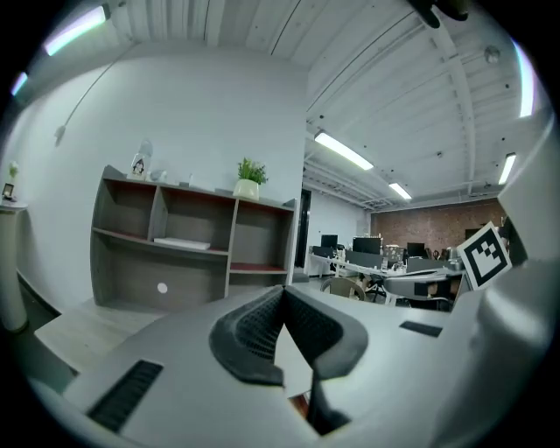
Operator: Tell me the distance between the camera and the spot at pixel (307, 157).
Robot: 2.367 m.
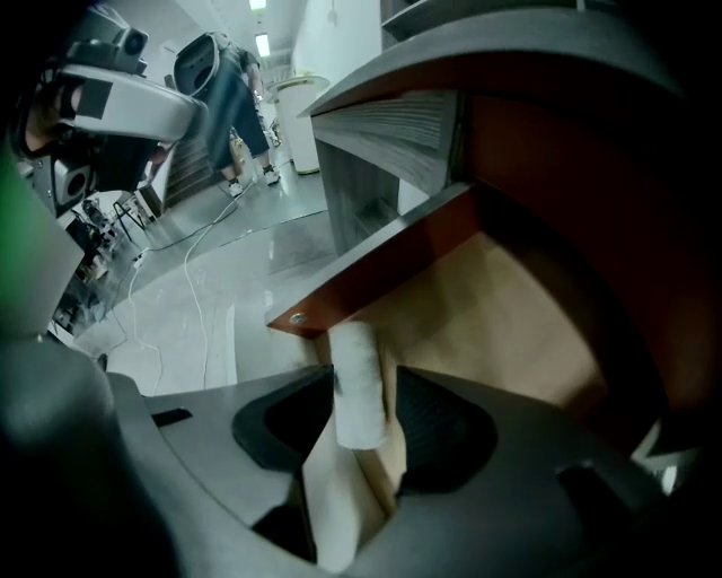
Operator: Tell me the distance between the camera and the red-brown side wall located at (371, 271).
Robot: 0.111 m.
